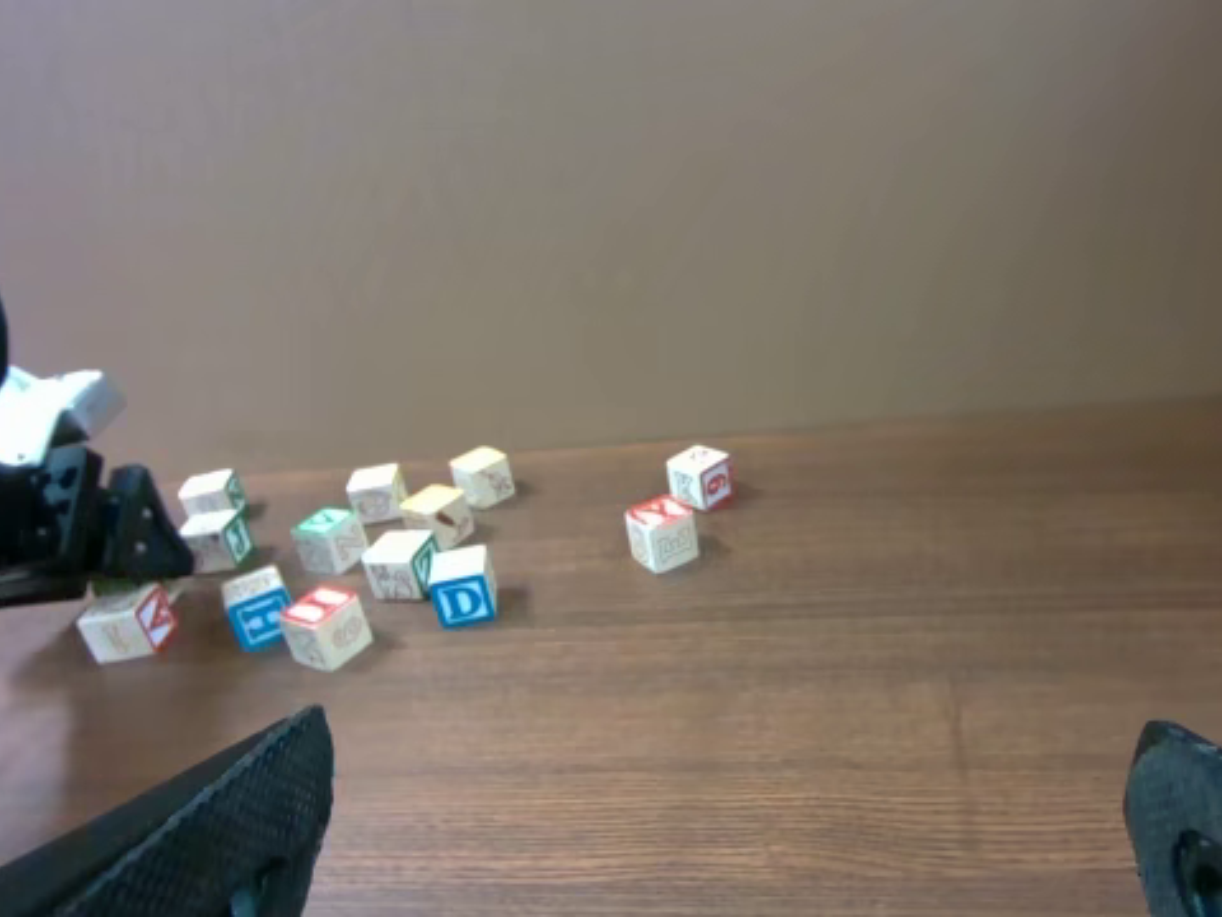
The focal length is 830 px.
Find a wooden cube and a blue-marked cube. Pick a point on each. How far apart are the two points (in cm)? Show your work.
Wooden cube: pixel (322, 622), depth ≈ 41.4 cm
Blue-marked cube: pixel (464, 574), depth ≈ 43.7 cm
Offset across the image ≈ 6.8 cm
Depth offset = 43.7 − 41.4 = 2.3 cm
Total distance = √(offset across the image² + depth offset²) = √(6.8² + 2.3²) = 7.2 cm
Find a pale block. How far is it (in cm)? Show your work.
Position in the image: (400, 551)
Edges: (399, 531), (399, 599)
Size in the image = 599 − 531 = 68 px
True size ≈ 3.9 cm
Distance = focal length × true size ÷ size in the image = 830 × 3.9 ÷ 68 = 47.6 cm
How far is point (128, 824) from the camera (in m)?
0.067
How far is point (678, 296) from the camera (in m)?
0.594
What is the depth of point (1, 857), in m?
0.335
